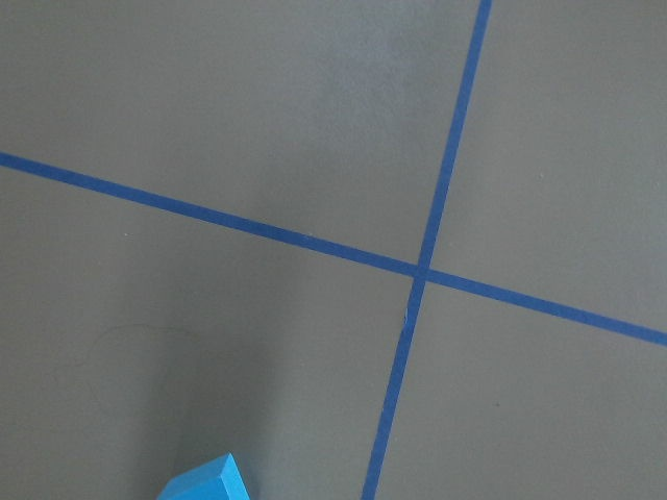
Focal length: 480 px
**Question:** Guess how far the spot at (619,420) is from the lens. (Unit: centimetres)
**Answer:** 38.5

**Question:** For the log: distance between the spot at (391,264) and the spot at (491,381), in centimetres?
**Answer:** 12.2

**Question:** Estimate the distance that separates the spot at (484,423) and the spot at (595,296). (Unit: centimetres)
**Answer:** 13.8

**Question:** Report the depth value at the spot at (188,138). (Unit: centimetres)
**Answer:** 38.2

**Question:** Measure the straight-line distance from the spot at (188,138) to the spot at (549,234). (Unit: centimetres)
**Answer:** 30.3

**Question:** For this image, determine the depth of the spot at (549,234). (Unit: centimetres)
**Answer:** 39.5

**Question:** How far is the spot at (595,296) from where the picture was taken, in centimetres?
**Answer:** 39.2

